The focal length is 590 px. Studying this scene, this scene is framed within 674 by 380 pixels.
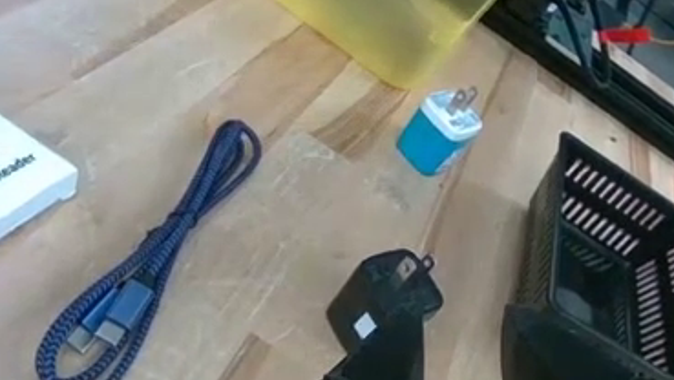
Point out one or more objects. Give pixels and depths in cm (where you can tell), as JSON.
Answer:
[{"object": "blue charger", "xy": [435, 132], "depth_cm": 34.5}, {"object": "dark blue braided cable", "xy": [143, 274]}, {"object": "small black plug adapter", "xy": [380, 296], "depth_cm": 23.6}]

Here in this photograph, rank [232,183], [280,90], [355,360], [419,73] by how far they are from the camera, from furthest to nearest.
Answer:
[419,73], [280,90], [232,183], [355,360]

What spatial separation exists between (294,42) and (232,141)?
12.4 centimetres

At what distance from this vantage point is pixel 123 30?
0.335 meters

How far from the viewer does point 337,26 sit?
400mm

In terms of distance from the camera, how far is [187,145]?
11.77 inches

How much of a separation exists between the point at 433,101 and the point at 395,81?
68 mm

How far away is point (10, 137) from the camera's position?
24.1 cm

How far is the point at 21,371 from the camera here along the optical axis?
203mm

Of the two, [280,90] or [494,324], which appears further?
[280,90]

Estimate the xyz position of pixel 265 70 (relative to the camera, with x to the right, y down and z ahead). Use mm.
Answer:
(-40, -70, 365)

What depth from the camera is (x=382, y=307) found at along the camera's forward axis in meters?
0.235

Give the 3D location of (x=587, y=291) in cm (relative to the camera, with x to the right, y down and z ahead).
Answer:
(16.0, 6.4, 35.9)

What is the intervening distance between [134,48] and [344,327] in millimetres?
185

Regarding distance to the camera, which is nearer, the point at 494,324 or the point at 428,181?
the point at 494,324

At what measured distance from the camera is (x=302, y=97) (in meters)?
0.362

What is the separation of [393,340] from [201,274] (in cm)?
17.9

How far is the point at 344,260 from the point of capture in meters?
0.290
